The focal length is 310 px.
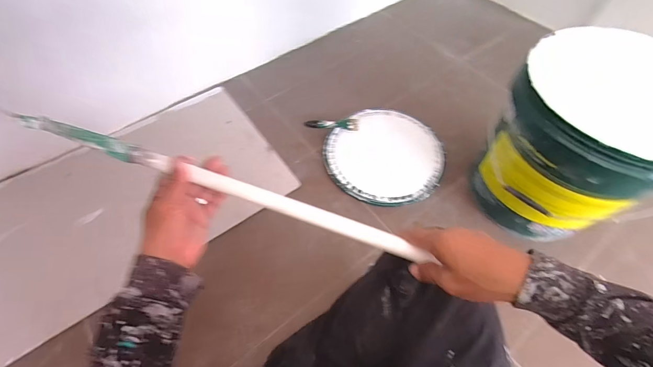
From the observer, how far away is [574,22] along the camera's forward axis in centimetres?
113.1

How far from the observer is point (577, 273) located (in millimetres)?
280

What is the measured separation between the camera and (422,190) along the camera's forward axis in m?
0.766

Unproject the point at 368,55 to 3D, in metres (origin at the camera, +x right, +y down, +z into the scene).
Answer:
(0.132, -0.405, 0.971)

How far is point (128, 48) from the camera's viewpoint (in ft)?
4.115

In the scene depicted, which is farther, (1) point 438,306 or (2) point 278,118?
(2) point 278,118

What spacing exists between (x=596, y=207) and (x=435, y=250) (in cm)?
39.3

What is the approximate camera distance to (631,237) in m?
0.688

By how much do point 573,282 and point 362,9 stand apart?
2332mm

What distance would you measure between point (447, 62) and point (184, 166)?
100.3 cm

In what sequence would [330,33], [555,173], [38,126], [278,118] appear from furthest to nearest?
1. [330,33]
2. [278,118]
3. [555,173]
4. [38,126]

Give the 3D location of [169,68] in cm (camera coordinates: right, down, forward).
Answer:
(-73.2, -53.5, 142.7)

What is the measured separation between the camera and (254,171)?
79.6 centimetres

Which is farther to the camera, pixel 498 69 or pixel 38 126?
pixel 498 69

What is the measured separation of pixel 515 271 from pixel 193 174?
0.362 metres

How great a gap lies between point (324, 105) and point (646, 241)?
869 millimetres

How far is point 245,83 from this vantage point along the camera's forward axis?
3.285ft

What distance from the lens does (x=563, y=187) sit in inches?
20.92

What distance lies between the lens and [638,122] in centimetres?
58.5

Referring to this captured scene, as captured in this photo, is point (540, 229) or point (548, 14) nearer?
point (540, 229)

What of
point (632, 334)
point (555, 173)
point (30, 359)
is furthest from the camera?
point (30, 359)

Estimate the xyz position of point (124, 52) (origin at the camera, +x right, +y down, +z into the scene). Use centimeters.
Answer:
(-81.9, -53.2, 124.5)

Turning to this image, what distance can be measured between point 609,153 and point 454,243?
30.3 cm
